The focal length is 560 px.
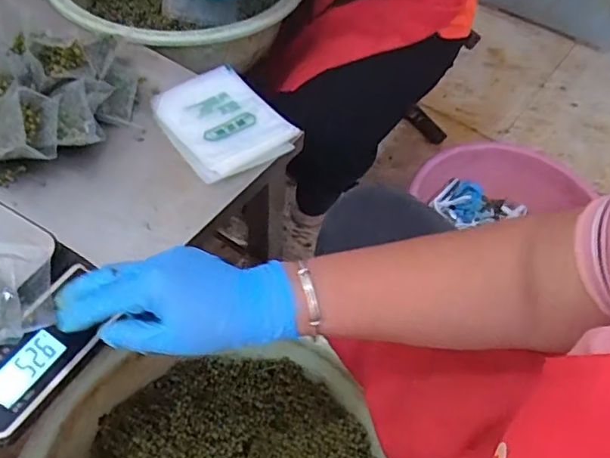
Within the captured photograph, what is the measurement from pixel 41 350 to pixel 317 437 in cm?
30.3

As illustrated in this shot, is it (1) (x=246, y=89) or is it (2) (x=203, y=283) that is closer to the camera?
(2) (x=203, y=283)

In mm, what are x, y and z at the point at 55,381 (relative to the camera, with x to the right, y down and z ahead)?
(-201, 123, 447)

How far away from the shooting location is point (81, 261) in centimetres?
49.0

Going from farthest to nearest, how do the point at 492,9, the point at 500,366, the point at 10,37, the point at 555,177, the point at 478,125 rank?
1. the point at 492,9
2. the point at 478,125
3. the point at 555,177
4. the point at 10,37
5. the point at 500,366

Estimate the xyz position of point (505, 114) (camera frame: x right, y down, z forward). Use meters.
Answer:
(0.507, -0.290, 1.407)

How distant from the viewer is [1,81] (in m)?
0.58

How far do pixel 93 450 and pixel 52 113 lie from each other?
14.22 inches

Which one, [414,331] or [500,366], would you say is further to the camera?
[500,366]

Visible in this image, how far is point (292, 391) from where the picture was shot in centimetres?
63.4

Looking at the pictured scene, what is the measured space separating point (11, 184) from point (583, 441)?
22.21 inches

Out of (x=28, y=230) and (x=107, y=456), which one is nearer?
(x=28, y=230)

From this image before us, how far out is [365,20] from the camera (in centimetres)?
78.5

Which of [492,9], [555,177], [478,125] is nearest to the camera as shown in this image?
[555,177]

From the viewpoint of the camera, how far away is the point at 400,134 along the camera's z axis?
1276 millimetres

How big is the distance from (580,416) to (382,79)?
716 mm

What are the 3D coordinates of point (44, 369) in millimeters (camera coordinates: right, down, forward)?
(-209, 114, 447)

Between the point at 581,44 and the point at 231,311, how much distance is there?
67.16 inches

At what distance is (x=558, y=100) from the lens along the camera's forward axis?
1.48 metres

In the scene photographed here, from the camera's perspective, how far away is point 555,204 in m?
1.17

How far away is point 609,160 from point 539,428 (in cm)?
132.1

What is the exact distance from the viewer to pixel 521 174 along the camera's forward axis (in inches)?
44.70

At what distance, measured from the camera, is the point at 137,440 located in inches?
22.85
